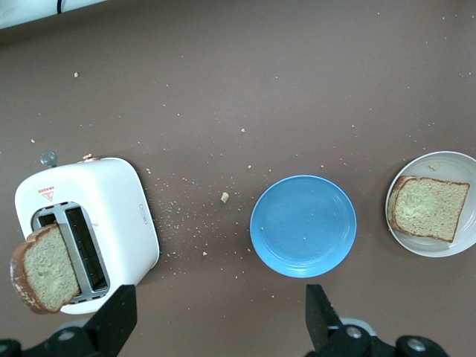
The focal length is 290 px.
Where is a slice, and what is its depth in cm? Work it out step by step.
Position in the image: (425, 204)
Edges: (421, 236), (432, 178)
Size in the image = √((432 − 421)² + (236 − 178)²) = 59 px
Real size ≈ 10.6 cm
Depth = focal length × real size / size in the image = 290 × 10.6 / 59 = 52.1 cm
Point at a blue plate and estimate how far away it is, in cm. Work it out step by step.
Position in the image: (303, 230)
Edges: (251, 226), (355, 226)
Size in the image = 355 − 251 = 104 px
Real size ≈ 19.5 cm
Depth = focal length × real size / size in the image = 290 × 19.5 / 104 = 54.4 cm
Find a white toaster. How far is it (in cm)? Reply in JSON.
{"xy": [93, 196], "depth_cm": 40.2}
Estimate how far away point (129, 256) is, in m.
0.437
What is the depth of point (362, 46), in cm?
51.2
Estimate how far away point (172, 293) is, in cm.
58.8
